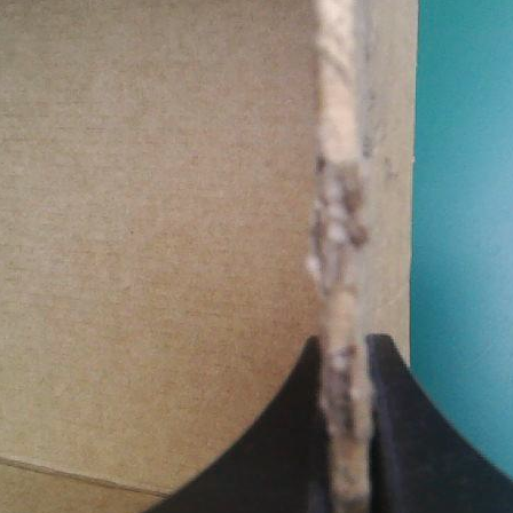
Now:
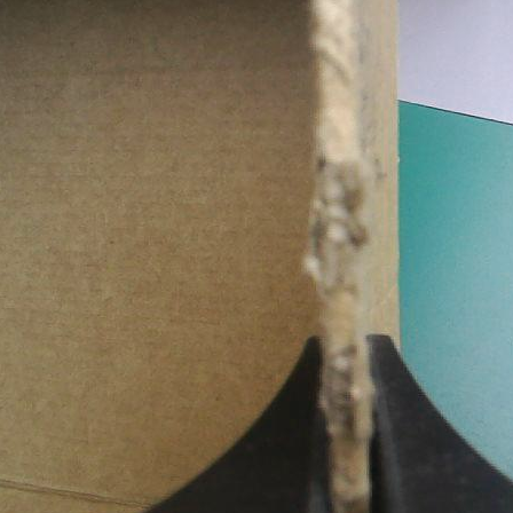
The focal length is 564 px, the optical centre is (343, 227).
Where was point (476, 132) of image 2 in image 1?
out of view
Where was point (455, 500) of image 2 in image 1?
on the gripper
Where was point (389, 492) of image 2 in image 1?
on the gripper
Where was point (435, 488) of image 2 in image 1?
on the gripper
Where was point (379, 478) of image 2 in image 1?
on the gripper
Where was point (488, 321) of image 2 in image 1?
out of view
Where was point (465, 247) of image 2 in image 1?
out of view
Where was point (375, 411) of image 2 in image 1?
on the gripper
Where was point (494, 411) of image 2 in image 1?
out of view
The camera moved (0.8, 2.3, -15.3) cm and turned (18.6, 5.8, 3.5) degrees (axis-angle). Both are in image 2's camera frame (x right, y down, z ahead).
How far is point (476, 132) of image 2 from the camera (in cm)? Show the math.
In image 1: out of view, so can't triangulate
Depth by eye ~ 55.1 cm
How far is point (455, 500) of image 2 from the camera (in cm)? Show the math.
In image 1: it moves with the camera, so can't triangulate
Depth by eye ~ 6.5 cm
